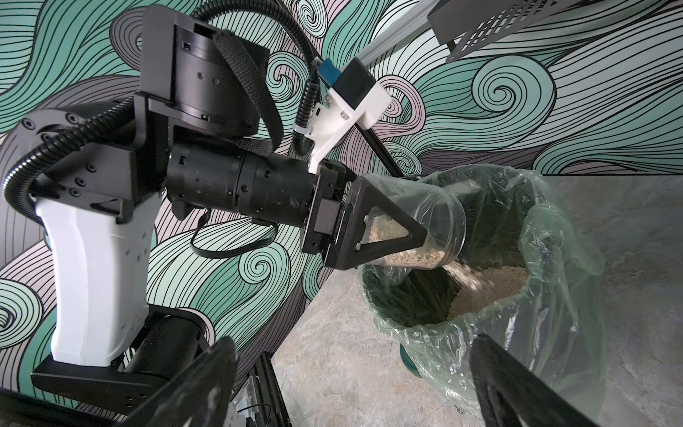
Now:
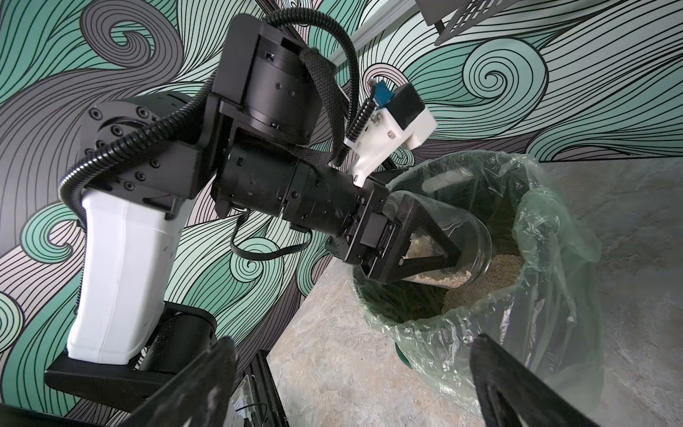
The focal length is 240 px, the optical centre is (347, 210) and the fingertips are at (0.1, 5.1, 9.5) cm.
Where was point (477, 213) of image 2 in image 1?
[484, 223]
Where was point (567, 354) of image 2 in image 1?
[570, 363]
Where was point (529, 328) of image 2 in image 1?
[533, 336]
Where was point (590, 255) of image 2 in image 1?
[593, 268]
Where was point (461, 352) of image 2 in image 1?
[467, 356]
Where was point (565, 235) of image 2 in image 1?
[569, 248]
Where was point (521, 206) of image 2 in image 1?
[527, 220]
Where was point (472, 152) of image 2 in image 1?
[481, 165]
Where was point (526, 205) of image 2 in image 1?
[532, 218]
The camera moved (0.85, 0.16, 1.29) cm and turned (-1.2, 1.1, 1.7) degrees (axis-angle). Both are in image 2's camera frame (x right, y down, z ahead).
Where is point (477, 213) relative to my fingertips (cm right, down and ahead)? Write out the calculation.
In image 1: (484, 223)
Lens distortion: small
Corrected for the turn = (484, 223) rotated by (1.2, -1.1, -1.7) degrees = (478, 214)
Disparity in x = 478 − 477 = 1 px, too small to triangulate
Estimated depth ≈ 29.2 cm
Right of the camera = (x − centre x) × depth / focal length = (477 − 347) × 29.2 / 240 = 15.8 cm
Down from the camera = (y − centre y) × depth / focal length = (213 − 210) × 29.2 / 240 = 0.4 cm
From the fingertips = (right, down, depth) − fingertips = (15.8, 0.4, 29.2) − (0.1, 5.1, 9.5) = (15.7, -4.7, 19.7) cm
Would closing now pinch that exact spot? no
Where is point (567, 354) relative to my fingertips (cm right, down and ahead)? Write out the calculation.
In image 1: (570, 363)
Lens distortion: small
Corrected for the turn = (570, 363) rotated by (1.2, -1.1, -1.7) degrees = (563, 347)
Disparity in y = 347 − 354 = -7 px, too small to triangulate
Estimated depth ≈ 16.0 cm
Right of the camera ≈ 14.7 cm
Down from the camera ≈ 9.0 cm
From the fingertips = (right, down, depth) − fingertips = (14.7, 9.0, 16.0) − (0.1, 5.1, 9.5) = (14.6, 3.9, 6.5) cm
Would closing now pinch that exact spot? no
